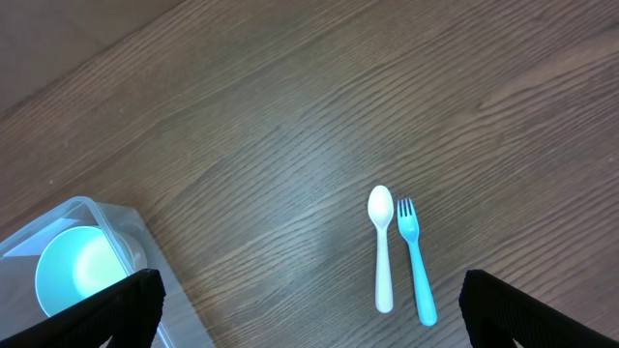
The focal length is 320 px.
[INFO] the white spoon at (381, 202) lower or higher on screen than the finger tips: Higher.
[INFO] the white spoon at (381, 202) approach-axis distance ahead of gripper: 0.28 m.
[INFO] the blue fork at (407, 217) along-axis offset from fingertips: 0.27 m.
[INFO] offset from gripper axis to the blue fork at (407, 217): Right by 0.13 m, down by 0.15 m.
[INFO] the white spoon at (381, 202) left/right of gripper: Right.
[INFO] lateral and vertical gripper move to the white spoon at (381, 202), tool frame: Right by 0.09 m, down by 0.13 m.
